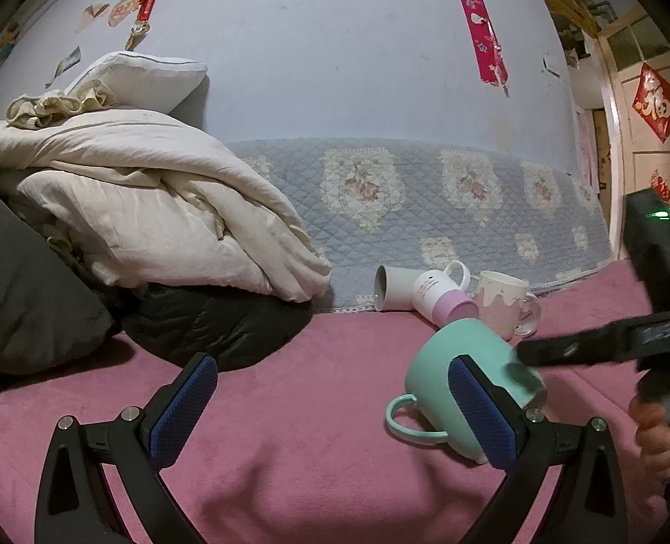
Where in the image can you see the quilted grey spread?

x=421, y=192

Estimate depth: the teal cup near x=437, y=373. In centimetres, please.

It's 17.6 centimeters away.

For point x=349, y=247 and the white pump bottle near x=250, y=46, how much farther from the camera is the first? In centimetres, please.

I can't find the white pump bottle in this picture.

